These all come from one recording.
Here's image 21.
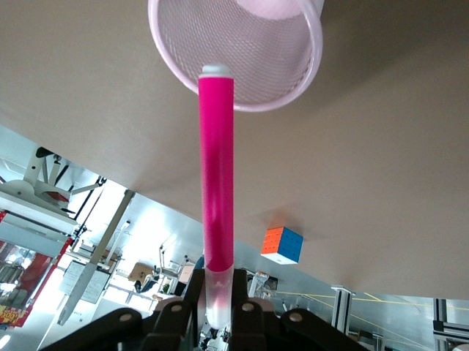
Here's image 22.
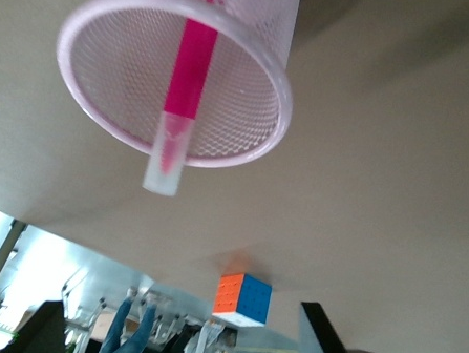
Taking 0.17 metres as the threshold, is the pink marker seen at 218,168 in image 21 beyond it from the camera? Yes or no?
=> no
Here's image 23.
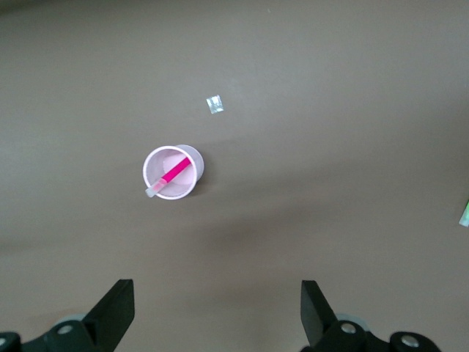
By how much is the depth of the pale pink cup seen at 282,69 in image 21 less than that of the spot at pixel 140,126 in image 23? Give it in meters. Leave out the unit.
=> 0.379
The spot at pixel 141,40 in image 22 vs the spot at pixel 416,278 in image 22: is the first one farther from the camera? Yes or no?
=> no
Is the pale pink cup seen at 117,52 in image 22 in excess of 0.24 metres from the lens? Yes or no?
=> no
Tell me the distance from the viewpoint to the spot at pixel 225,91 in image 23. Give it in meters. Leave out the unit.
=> 0.535
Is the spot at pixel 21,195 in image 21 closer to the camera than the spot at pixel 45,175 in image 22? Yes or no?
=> no
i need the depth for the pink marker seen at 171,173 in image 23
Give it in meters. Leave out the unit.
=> 0.490
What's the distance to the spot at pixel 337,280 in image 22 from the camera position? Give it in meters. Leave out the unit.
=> 0.547
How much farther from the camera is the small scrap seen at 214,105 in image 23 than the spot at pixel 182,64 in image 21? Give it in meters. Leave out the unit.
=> 0.374
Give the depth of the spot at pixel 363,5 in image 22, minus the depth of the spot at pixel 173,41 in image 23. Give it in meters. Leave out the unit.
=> -0.318
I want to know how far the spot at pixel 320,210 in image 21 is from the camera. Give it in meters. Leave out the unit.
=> 0.485
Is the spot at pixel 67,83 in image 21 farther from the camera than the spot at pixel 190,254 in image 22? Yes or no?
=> no
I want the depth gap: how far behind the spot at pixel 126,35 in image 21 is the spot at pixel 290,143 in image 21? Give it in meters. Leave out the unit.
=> 0.072
